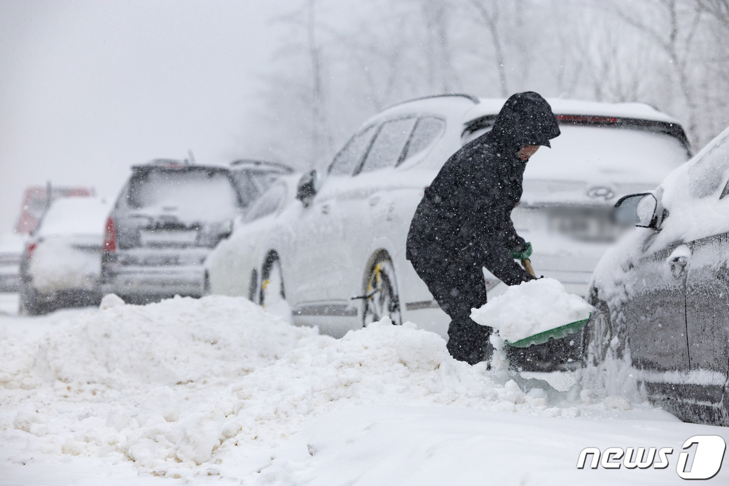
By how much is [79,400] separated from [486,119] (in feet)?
10.4

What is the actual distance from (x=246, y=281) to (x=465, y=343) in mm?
7778

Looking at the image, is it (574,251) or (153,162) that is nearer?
(574,251)

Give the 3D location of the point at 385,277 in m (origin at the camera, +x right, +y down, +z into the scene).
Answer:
(0.14, 0.23, 11.24)

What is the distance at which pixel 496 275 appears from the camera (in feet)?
29.4

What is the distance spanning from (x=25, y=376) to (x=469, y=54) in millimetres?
37526

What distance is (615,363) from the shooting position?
8.83 metres

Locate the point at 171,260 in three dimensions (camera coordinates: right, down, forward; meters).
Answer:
(-2.18, 0.20, 19.03)

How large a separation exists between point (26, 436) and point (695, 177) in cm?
326

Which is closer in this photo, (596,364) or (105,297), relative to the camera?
(596,364)

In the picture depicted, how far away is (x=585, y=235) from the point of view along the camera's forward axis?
9422mm

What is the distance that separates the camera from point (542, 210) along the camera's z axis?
9.43 meters

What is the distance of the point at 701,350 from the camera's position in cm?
700

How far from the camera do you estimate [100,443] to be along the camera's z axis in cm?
750

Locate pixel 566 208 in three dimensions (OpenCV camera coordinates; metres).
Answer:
(1.13, -0.19, 9.38)

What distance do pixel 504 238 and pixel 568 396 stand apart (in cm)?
92

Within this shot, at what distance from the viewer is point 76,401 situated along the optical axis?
10.7 meters

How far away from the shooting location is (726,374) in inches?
260

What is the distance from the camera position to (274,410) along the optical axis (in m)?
7.77

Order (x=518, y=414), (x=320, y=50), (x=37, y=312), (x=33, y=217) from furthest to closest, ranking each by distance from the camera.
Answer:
1. (x=320, y=50)
2. (x=33, y=217)
3. (x=37, y=312)
4. (x=518, y=414)

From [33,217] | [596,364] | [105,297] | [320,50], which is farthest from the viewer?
[320,50]

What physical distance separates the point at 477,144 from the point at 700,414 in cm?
278

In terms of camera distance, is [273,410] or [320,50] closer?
[273,410]
